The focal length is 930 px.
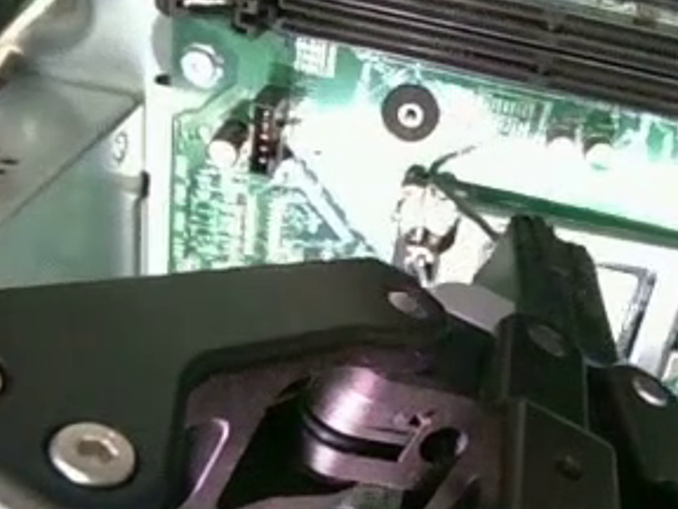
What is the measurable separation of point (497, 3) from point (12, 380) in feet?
0.417

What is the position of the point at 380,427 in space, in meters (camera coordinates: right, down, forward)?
(0.005, 0.021, 0.111)

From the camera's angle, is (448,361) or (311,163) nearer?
(448,361)

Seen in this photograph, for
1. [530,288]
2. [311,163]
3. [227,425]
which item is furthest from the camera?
[311,163]

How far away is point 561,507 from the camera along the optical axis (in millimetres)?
82

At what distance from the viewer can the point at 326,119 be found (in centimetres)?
19.8

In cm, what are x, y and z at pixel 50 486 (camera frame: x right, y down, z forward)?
(-2.0, 1.7, 6.9)

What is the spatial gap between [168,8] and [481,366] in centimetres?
9.9

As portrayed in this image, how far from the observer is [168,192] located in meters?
0.220

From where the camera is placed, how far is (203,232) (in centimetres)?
21.7

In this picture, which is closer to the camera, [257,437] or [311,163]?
[257,437]

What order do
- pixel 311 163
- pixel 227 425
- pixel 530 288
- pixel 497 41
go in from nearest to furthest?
pixel 227 425 < pixel 530 288 < pixel 497 41 < pixel 311 163

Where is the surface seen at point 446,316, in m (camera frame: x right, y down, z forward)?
(0.013, 0.008, 0.116)

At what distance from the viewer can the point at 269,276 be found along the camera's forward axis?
0.107 meters

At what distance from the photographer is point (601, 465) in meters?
0.092

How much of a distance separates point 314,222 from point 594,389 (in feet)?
0.330

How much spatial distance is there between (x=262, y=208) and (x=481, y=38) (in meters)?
0.062

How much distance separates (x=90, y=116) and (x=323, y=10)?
0.055 m

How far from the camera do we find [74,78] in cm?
21.5

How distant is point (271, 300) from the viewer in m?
0.102

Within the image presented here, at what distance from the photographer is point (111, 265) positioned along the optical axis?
214mm

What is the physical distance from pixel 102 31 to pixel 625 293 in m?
0.124
